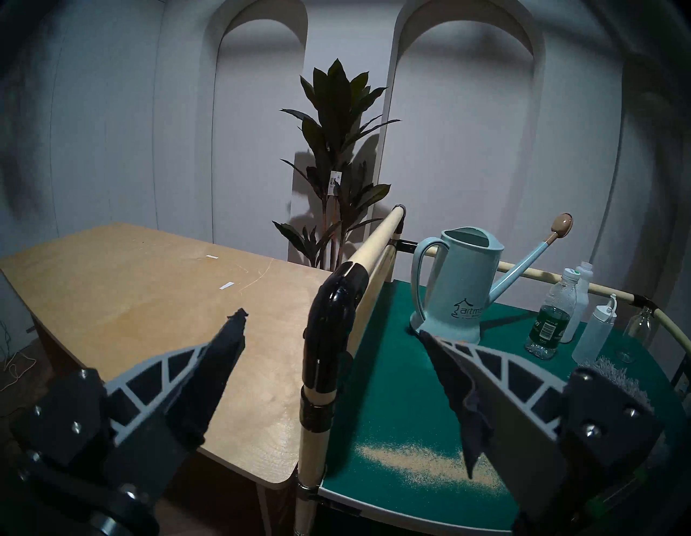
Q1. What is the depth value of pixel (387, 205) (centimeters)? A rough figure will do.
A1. 168

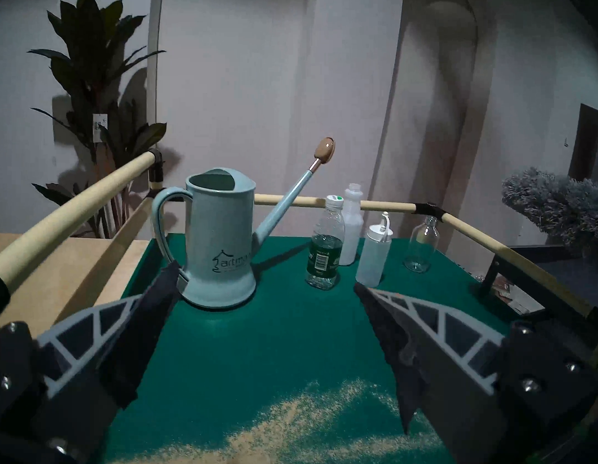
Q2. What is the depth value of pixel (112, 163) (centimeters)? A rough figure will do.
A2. 116

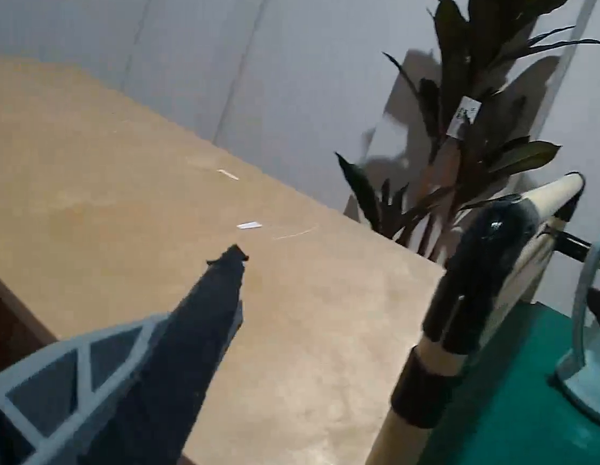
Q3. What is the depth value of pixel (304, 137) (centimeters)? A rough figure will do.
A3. 214

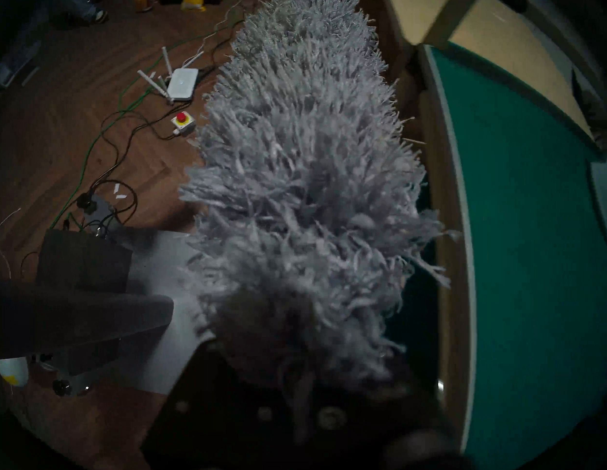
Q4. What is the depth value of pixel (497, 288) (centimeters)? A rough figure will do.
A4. 17

